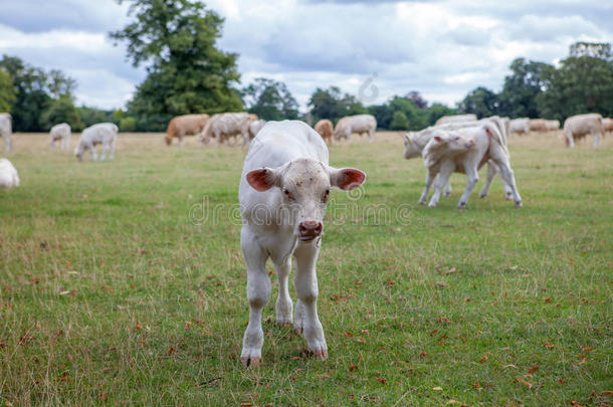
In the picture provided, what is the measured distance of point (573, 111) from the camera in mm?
58406

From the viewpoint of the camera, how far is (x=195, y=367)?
4.17 m

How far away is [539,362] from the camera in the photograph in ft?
13.6

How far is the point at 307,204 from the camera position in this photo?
364cm

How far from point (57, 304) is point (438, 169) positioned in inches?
337

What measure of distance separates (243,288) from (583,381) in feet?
12.2

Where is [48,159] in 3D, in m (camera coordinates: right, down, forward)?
(-13.58, -2.33, 27.12)

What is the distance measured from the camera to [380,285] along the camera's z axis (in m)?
6.16

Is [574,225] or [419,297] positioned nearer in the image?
[419,297]

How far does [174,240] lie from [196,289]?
2.69 m

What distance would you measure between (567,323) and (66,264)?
6297 mm

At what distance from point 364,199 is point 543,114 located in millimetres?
54765

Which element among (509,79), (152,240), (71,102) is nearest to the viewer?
(152,240)

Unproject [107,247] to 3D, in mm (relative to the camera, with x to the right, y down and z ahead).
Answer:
(-3196, 708, 8250)

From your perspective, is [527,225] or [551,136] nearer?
[527,225]

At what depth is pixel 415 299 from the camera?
5609 millimetres

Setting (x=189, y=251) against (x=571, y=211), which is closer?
(x=189, y=251)

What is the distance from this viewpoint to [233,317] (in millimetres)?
5367

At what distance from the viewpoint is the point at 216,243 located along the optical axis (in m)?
8.45

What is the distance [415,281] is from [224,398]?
326cm

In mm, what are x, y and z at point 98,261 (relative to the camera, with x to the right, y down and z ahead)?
(-2984, 838, 7406)

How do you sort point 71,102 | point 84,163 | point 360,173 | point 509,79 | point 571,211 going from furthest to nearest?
point 71,102, point 509,79, point 84,163, point 571,211, point 360,173

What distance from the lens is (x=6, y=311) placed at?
5.35 m
